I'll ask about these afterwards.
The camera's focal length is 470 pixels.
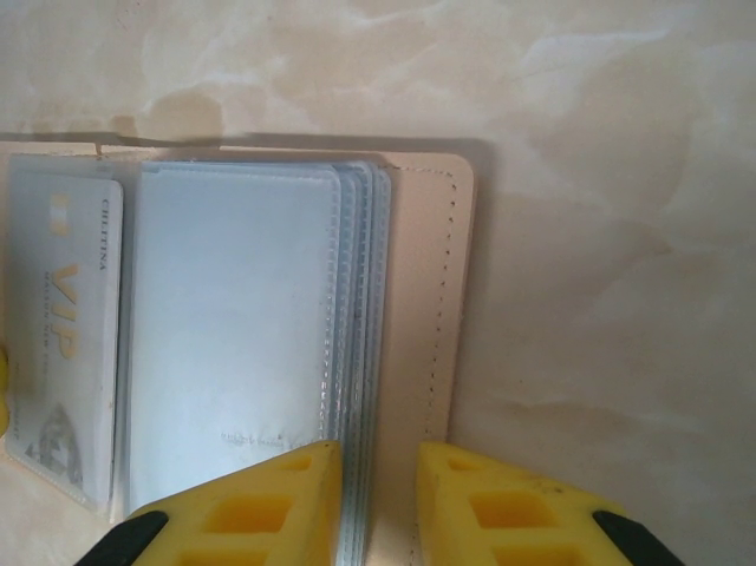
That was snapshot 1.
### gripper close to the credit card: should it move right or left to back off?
right

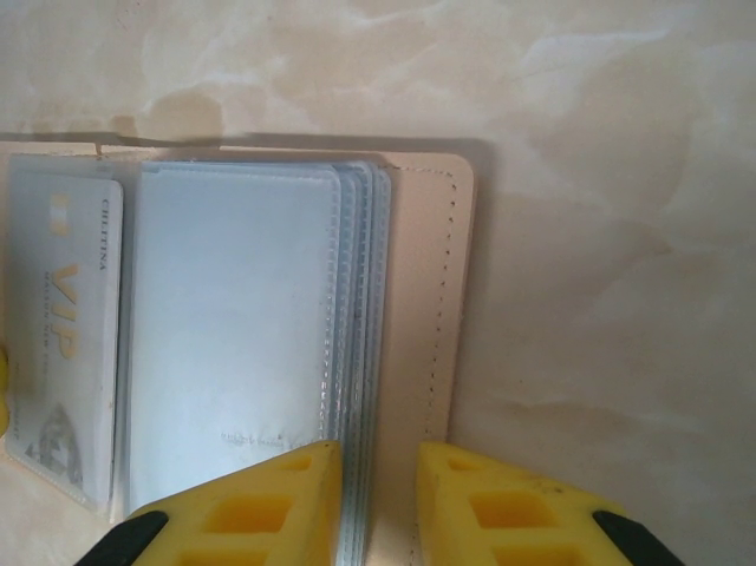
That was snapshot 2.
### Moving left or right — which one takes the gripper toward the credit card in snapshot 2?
left

